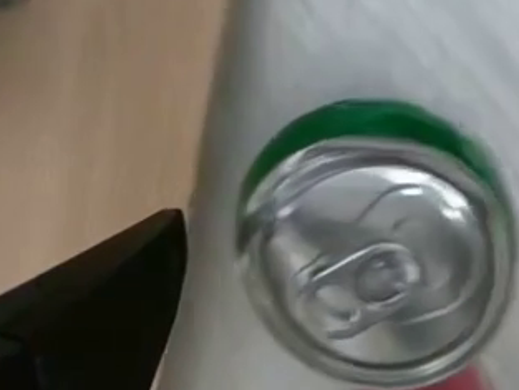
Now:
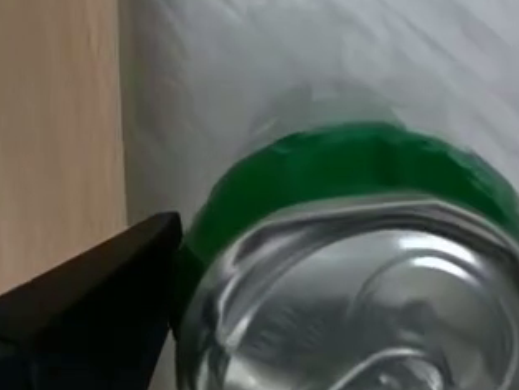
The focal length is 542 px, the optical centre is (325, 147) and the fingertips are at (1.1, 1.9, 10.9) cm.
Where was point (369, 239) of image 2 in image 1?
[384, 169]
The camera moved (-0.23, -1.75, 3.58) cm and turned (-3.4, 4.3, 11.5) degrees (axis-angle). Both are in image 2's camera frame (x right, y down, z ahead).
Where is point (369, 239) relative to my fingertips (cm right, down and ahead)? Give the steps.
Same point in image 1: (384, 169)
Lens distortion: small
Without the rotation = (384, 169) rotated by (3.4, -4.3, -11.5) degrees = (343, 129)
Shift in y = 129 - 239 = -110 px
Pixels from centre = 129 - 147 = -18 px
Depth = (focal length * move down - pixels from centre * move ahead) / shift = (542 * (-1.75) - (-18) * 3.58) / (-110) = (-948.5 - (-64.44)) / (-110) = -884.06 / (-110) = 8.0 cm
Right of the camera = (x - centre x) * depth / focal length = (369 - 325) * 8.0 / 542 = 0.6 cm
Down from the camera = (y - centre y) * depth / focal length = (239 - 147) * 8.0 / 542 = 1.4 cm
From the fingertips = (right, down, depth) - fingertips = (0.6, 1.4, 8.0) - (1.1, 1.9, 10.9) = (-0.5, -0.5, -2.9) cm
Between the fingers? maybe
